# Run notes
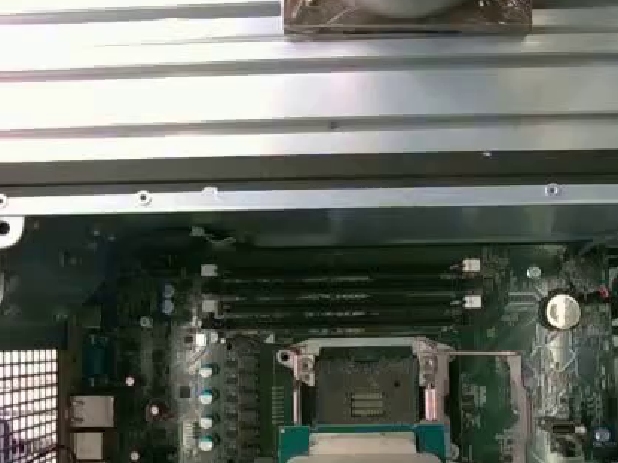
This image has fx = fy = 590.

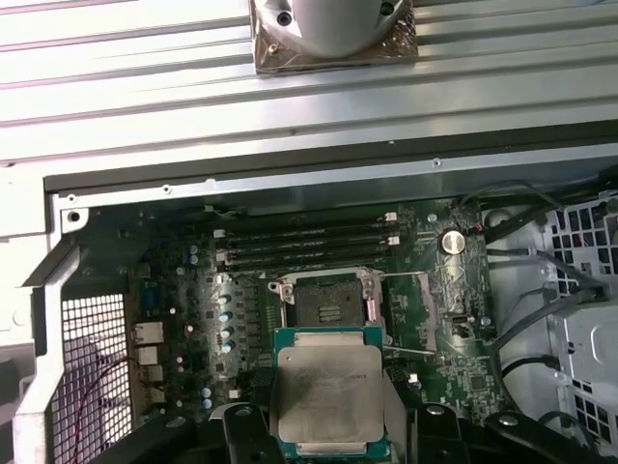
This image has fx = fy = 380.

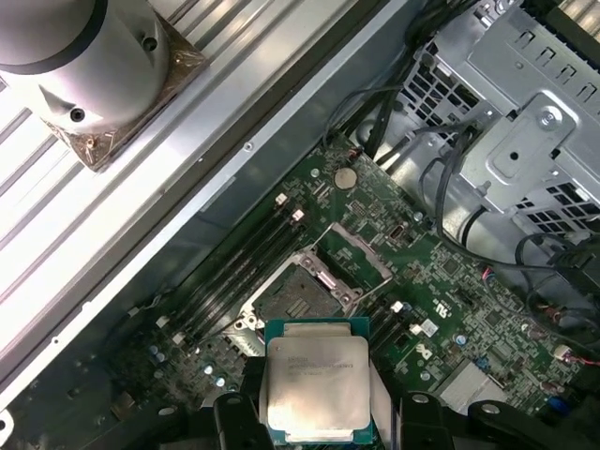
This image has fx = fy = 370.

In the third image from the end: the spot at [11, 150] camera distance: 388 millimeters
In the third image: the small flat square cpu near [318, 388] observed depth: 153 millimeters
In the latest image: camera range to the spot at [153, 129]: 369 millimeters
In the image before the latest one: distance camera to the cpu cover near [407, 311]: 334 millimeters
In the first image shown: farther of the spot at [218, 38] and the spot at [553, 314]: the spot at [218, 38]
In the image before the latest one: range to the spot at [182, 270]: 338 millimeters
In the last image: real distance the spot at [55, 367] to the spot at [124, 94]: 228 millimeters
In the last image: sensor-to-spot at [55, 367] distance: 238 millimeters
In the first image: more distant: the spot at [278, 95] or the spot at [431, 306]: the spot at [278, 95]
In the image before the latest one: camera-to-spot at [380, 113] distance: 369 millimeters
